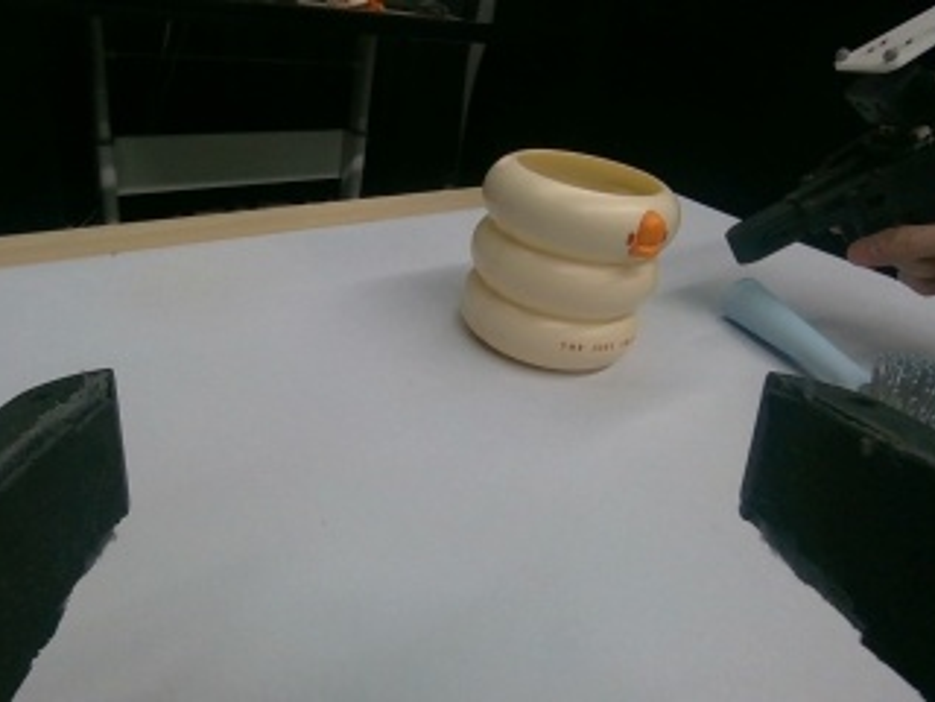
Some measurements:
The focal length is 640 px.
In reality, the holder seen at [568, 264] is 10 cm wide.
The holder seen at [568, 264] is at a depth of 31 cm.
